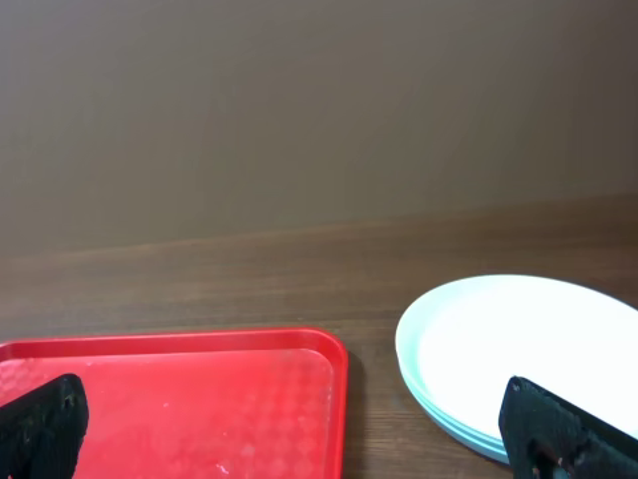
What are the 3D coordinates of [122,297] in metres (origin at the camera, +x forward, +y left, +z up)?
(0.538, 0.252, -0.074)

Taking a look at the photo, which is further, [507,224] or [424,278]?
[507,224]

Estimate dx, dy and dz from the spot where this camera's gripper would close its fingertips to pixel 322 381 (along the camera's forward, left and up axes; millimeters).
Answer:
(256, -8, -80)

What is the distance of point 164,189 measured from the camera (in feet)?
2.103

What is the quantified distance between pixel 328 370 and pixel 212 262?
11.14 inches

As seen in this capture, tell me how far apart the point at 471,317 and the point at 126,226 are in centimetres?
54.0

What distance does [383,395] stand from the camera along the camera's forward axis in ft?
1.084

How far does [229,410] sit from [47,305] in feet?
1.208

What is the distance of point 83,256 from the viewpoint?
27.09 inches

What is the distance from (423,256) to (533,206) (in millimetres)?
184

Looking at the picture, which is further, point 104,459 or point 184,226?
point 184,226

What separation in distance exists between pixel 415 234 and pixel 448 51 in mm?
224

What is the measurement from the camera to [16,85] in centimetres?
59.0

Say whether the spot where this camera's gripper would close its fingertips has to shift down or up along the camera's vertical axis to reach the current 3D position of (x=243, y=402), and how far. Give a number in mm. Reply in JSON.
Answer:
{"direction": "down", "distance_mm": 95}

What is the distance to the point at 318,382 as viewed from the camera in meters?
0.349

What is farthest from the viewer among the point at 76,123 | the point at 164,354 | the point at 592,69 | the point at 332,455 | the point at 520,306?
the point at 76,123

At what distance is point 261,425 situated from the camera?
318 millimetres

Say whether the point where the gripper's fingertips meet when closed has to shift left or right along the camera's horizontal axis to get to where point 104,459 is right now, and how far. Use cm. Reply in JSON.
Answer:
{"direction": "left", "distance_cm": 15.3}

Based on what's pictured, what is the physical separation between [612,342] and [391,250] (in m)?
0.250

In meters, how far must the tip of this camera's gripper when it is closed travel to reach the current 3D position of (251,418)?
0.255

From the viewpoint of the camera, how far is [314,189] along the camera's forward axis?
24.25 inches

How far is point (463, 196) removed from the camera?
59.9 cm

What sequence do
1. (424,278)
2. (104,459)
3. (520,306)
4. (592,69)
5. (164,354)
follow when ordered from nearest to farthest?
(104,459), (520,306), (164,354), (424,278), (592,69)

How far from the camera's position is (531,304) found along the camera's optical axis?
378 mm

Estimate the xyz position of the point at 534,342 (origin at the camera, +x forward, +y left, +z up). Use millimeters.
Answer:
(351, -171, -82)

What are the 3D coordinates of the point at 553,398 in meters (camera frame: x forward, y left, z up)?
(0.083, -0.044, -0.030)

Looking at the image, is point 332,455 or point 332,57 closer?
point 332,455
